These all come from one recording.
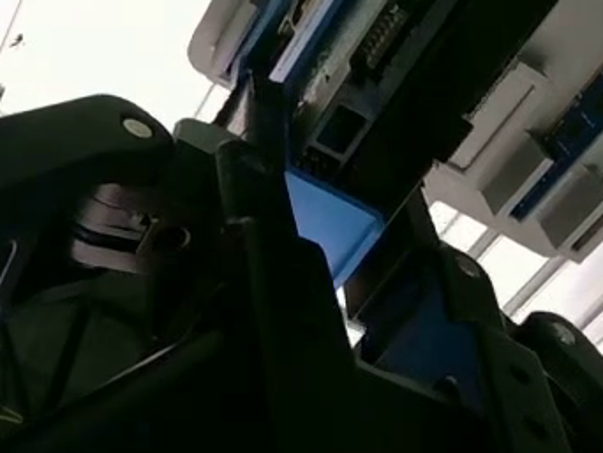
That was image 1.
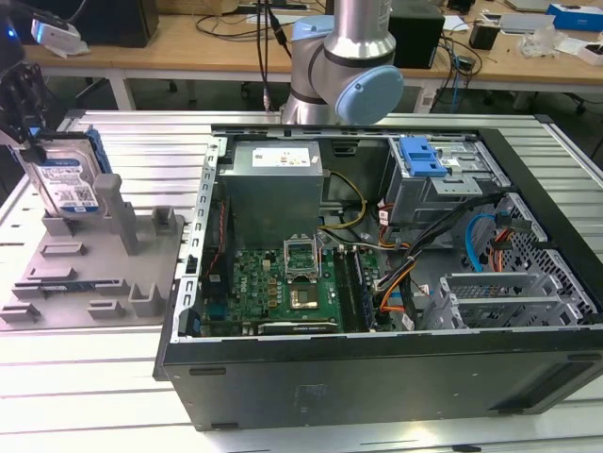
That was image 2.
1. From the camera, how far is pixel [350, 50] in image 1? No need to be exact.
5 inches
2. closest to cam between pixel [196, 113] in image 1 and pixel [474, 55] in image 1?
pixel [474, 55] in image 1
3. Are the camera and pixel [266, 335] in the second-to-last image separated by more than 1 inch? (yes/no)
yes
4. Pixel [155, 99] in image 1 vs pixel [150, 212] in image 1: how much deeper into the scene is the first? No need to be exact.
8 inches
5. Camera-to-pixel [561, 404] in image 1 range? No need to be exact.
4 inches
